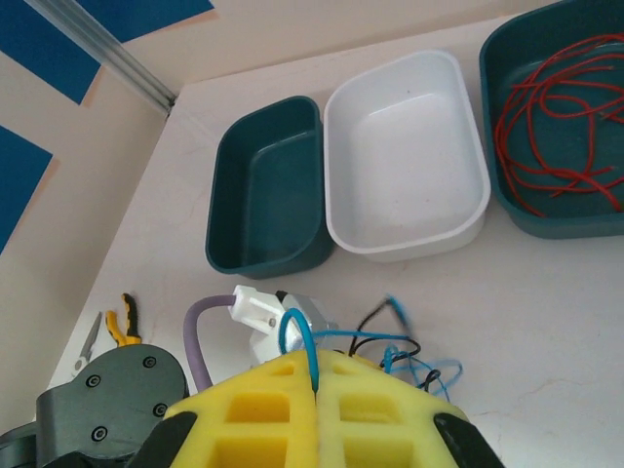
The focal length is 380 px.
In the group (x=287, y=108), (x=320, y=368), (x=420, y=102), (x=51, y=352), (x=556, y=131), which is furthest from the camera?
(x=51, y=352)

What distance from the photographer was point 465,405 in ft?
1.109

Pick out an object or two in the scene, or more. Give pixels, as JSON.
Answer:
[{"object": "blue cable", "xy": [310, 353]}]

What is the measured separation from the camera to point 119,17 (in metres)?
0.673

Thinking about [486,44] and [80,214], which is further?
[80,214]

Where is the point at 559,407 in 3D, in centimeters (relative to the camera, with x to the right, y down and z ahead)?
(20.2, 14.0, 30.7)

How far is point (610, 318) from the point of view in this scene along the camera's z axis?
0.314m

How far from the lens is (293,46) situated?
25.22 inches

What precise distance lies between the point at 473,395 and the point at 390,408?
31.8 cm

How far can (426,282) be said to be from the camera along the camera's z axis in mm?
399

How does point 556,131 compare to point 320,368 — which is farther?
point 556,131

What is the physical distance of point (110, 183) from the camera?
0.765m

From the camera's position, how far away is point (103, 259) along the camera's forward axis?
758 millimetres

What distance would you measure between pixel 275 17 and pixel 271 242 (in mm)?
358

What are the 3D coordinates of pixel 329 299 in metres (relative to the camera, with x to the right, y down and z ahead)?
(0.022, 0.076, 0.445)

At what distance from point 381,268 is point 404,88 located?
23.5 centimetres

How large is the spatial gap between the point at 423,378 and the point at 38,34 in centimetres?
79.7

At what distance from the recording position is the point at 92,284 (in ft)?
2.422
